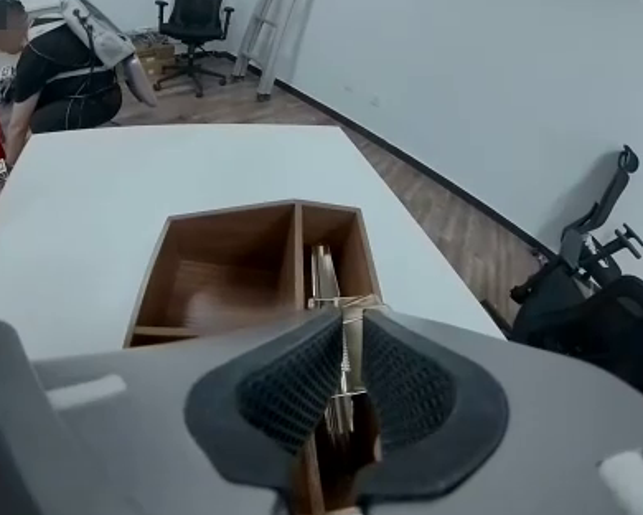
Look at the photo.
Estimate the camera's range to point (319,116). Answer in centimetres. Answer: 460cm.
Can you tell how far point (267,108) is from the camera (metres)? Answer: 4.24m.
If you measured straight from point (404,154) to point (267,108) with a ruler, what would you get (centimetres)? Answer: 289cm.
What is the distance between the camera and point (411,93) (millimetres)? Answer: 3741mm.
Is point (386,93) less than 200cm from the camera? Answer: No.
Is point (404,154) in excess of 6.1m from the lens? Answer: No.
